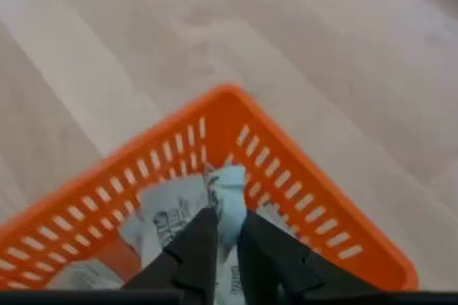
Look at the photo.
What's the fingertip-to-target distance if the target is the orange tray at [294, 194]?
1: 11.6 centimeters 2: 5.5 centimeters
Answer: 2
